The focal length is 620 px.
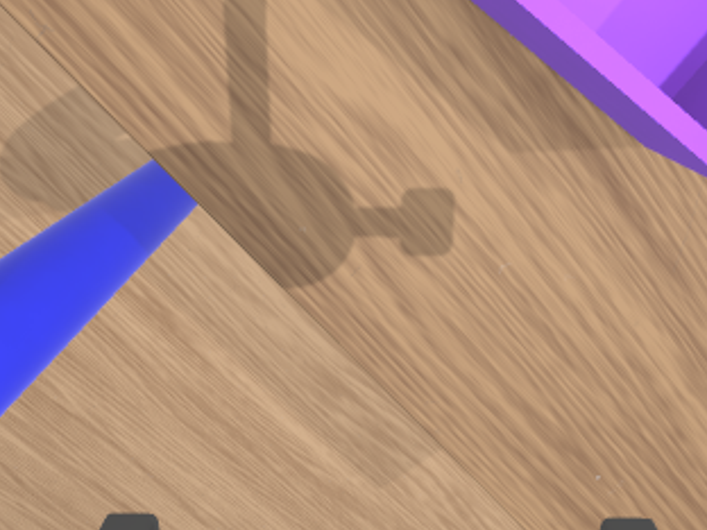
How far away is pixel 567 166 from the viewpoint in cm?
26.9

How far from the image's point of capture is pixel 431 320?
0.299m

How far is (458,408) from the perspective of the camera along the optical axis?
1.041 ft

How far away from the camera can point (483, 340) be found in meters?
0.302

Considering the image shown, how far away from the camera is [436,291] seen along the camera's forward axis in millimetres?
293

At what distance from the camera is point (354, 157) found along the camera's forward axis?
271mm

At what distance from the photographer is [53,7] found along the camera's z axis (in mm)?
254

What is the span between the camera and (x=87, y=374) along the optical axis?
4.057 ft

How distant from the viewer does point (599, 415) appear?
316 millimetres
